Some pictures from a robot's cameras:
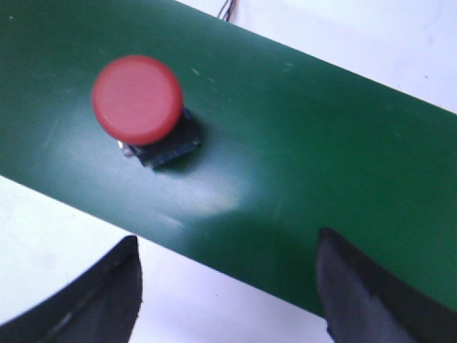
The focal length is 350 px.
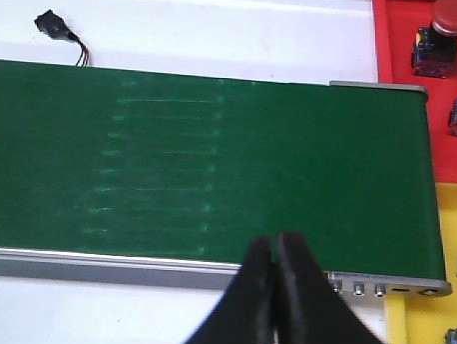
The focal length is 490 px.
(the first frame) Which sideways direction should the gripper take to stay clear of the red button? Right.
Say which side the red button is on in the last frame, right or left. Right.
